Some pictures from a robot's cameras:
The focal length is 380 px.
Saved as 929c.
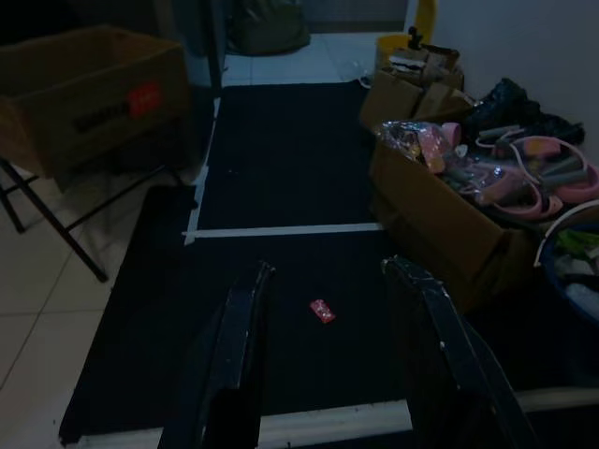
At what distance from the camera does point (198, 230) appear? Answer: ~126.9 cm
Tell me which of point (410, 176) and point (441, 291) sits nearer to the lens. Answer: Point (441, 291)
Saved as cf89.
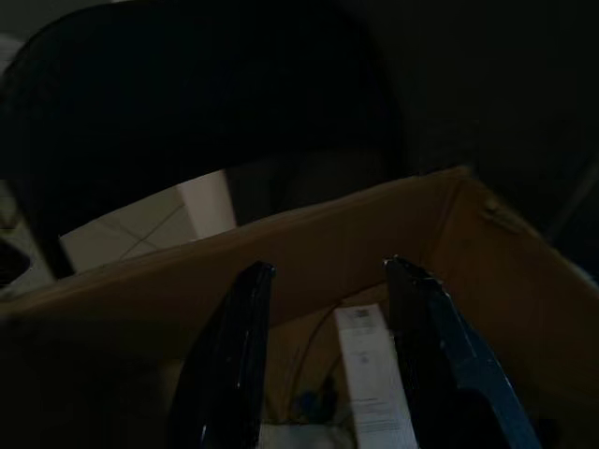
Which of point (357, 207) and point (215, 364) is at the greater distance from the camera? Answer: Point (357, 207)
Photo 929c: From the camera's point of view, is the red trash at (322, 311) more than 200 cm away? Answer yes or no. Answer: No
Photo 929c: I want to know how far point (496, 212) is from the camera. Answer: ~86.4 cm
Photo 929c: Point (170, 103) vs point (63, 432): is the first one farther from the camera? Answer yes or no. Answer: Yes
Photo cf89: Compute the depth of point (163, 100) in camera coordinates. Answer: ~37.0 cm
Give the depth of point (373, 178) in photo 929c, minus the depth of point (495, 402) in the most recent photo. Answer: 113.9 cm
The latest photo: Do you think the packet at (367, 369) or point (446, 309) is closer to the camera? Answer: Point (446, 309)
